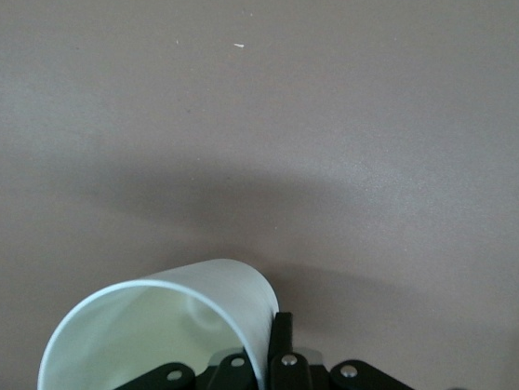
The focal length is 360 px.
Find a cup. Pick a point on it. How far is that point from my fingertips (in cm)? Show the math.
Where the fingertips would meet: at (271, 330), depth ≈ 16.4 cm
Cup: at (192, 312), depth ≈ 20.8 cm
Forward = object depth − fingertip depth = 20.8 − 16.4 = 4.4 cm
Right of the fingertips ≈ -4.8 cm
Down from the fingertips ≈ 0.5 cm
Total distance = √(forward² + right² + down²) = √(4.4² + (-4.8)² + 0.5²) = 6.5 cm
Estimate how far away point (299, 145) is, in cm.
21.9
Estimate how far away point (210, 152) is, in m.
0.22
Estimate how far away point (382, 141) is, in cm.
21.6
